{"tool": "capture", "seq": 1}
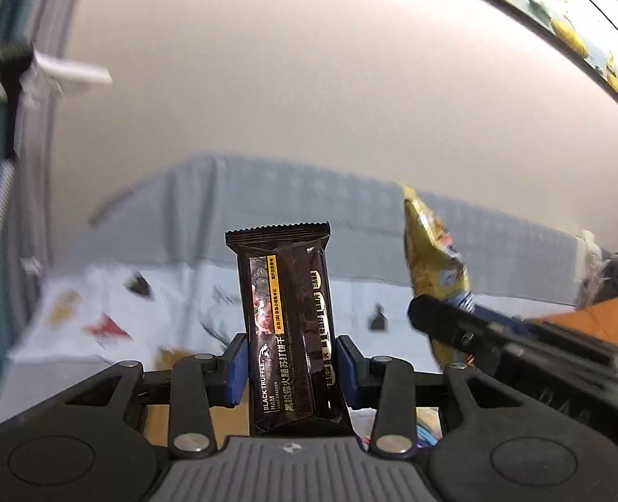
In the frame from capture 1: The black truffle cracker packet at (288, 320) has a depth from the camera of 5.6 inches.
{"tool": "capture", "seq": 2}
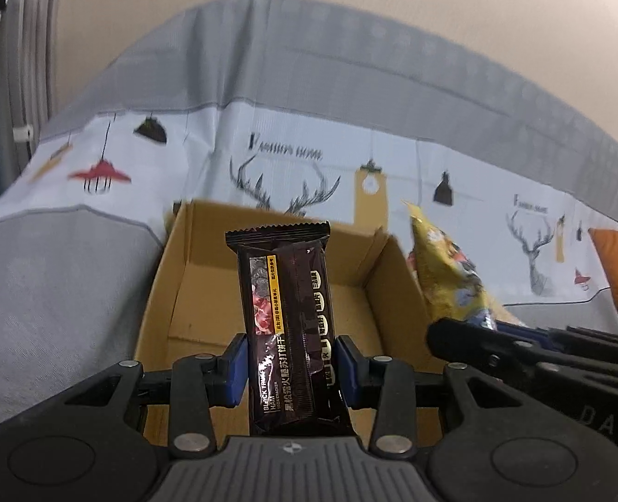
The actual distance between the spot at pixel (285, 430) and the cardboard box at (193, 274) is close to 14.3 inches.
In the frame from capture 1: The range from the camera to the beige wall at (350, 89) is 36.4 inches.
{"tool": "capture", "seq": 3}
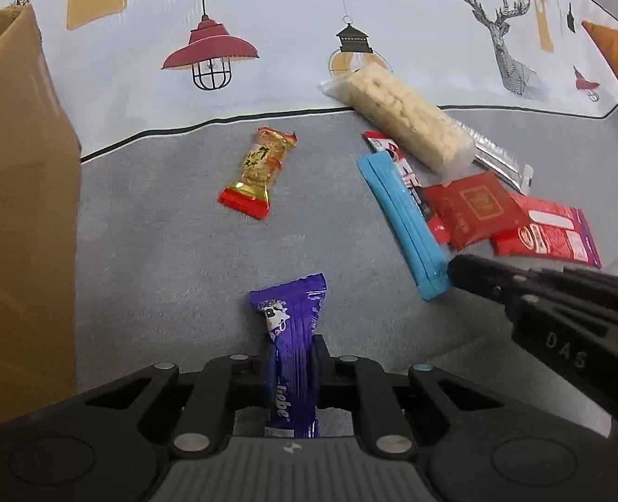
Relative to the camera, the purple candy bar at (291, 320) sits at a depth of 5.8 inches.
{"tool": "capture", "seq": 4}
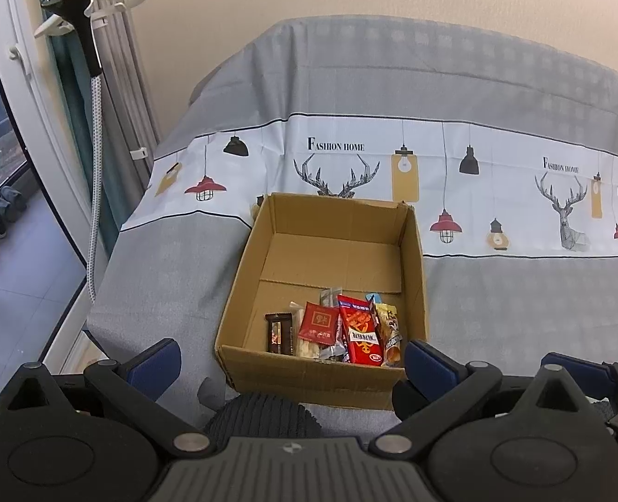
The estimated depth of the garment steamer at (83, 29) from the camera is 21.5 inches.
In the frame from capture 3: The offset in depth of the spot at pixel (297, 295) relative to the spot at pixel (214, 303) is -1.0 inches.
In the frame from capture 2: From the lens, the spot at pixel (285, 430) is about 4.6 inches away.
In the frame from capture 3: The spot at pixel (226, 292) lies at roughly 7.3 inches from the camera.
